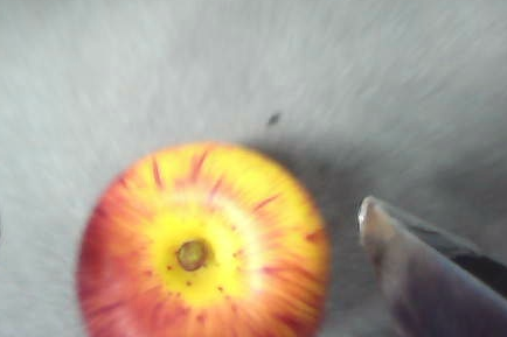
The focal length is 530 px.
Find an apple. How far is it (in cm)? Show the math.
Pixel: (205, 253)
Edge pixels: (78, 264), (328, 267)
Size in pixels = √((328 - 78)² + (267 - 264)²) = 250 px
Physical size ≈ 6.0 cm
Distance = focal length · physical size / size in pixels = 530 · 6.0 / 250 = 12.7 cm
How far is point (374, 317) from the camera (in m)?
0.176
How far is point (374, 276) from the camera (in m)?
0.180
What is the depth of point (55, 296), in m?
0.188
